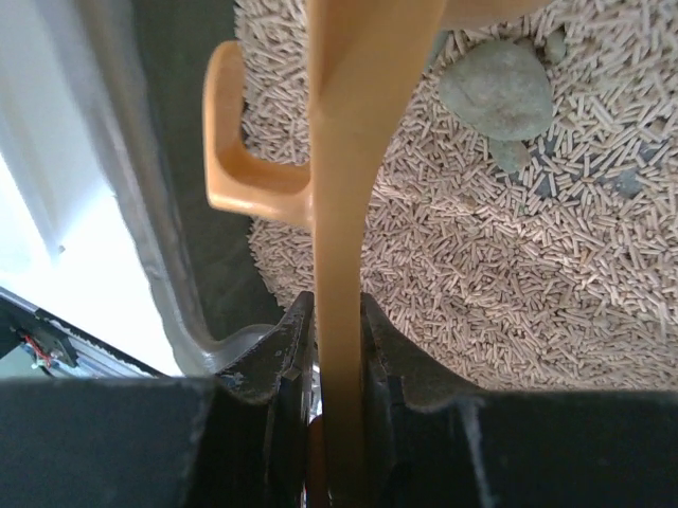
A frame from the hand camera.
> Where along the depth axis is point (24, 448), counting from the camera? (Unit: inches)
1.2 in from the camera.
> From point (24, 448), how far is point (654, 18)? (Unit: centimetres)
About 13.6 cm, straight-line.
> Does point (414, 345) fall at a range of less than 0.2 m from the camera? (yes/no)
yes
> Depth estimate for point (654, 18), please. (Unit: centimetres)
That's 9.6 cm.
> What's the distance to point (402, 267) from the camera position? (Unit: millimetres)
Roughly 174 mm.
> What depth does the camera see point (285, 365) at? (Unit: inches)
Somewhere near 3.4 in.
